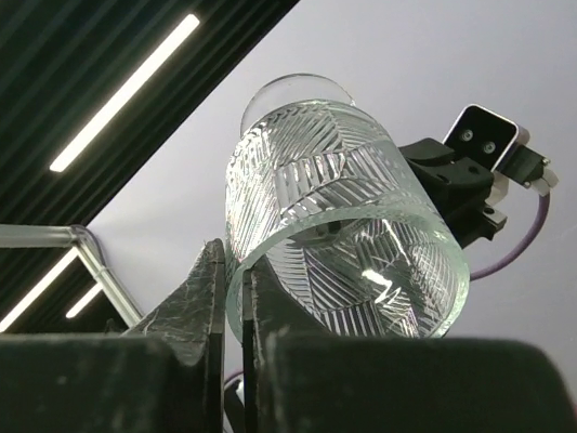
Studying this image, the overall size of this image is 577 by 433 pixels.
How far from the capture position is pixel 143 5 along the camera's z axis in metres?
1.975

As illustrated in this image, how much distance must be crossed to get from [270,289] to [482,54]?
33.24 inches

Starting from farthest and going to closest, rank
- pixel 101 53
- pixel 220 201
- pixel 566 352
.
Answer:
pixel 101 53 > pixel 220 201 > pixel 566 352

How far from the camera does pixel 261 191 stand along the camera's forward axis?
0.466 ft

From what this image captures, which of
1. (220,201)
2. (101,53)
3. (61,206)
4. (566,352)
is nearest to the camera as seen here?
(566,352)

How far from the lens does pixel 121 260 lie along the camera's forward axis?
0.961m

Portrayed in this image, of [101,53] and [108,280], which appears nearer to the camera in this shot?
[108,280]

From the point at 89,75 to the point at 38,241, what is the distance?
1.522 m

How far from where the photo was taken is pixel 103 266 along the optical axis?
0.930m

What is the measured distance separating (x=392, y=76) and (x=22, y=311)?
3.127m

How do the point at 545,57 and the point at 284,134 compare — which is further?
the point at 545,57

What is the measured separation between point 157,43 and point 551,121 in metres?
1.872

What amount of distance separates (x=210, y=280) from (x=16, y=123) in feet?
7.623

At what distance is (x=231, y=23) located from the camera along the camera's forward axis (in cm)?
241.7

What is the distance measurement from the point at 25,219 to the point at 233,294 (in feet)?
9.215

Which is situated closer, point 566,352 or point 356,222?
point 356,222

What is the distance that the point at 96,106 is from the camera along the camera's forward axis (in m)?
2.247

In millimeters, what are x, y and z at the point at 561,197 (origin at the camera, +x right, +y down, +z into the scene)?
(436, -31, 790)

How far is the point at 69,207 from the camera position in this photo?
8.743ft

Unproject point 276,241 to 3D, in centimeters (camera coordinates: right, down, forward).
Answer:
(-0.4, 0.7, 12.6)

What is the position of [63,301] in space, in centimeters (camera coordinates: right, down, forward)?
(-163.2, 61.6, 325.9)

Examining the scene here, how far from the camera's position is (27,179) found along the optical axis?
229.8cm

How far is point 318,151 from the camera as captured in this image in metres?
0.144
